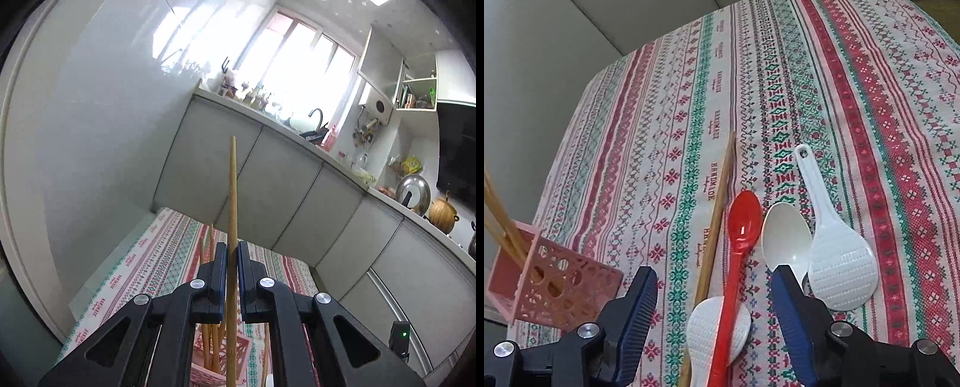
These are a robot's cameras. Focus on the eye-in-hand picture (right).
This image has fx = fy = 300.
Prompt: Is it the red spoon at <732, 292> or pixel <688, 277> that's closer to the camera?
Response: red spoon at <732, 292>

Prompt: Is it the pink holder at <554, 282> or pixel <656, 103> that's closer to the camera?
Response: pink holder at <554, 282>

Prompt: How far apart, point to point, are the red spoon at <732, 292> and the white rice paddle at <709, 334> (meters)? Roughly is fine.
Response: 0.03

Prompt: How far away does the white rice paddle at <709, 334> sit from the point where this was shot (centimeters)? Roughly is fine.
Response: 19

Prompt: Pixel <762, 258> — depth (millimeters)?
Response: 216

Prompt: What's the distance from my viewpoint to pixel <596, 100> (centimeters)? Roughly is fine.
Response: 49

